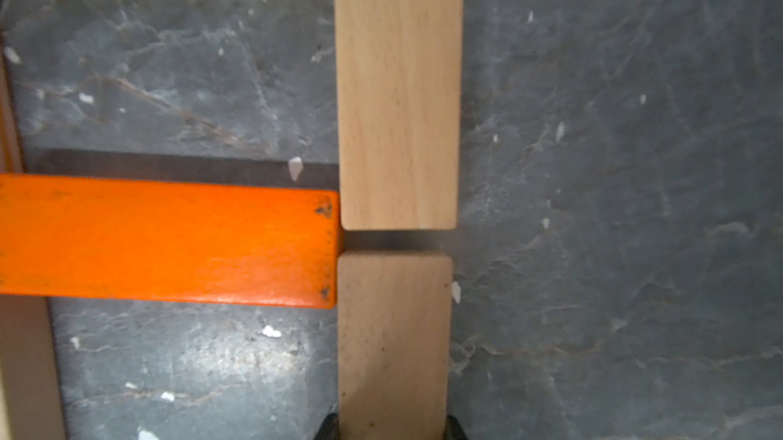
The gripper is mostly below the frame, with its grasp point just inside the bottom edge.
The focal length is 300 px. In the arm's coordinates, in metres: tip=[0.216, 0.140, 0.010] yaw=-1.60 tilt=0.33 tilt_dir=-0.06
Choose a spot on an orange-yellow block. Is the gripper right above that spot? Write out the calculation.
Orange-yellow block: pixel (79, 237)
Going straight down, the gripper lands at: (396, 428)
Error right in the image ≈ -0.079 m
Error up in the image ≈ 0.057 m
Image right, in the arm's axes = (cos(yaw), sin(yaw)) = (cos(-1.60), sin(-1.60)) = (-0.029, -1.000)
Image up, in the arm's axes = (-sin(yaw), cos(yaw)) = (1.000, -0.029)
Move = error right · image right + error up · image up = -0.079 · (-0.029, -1.000) + 0.057 · (1.000, -0.029) = (0.059, 0.077) m
Goal = tip + move = (0.216, 0.140) + (0.059, 0.077) = (0.275, 0.217) m
Distance to move = √(0.059² + 0.077²) = 0.097 m
Lined up (within 0.02 m)? 0.097 ≥ 0.02, so no
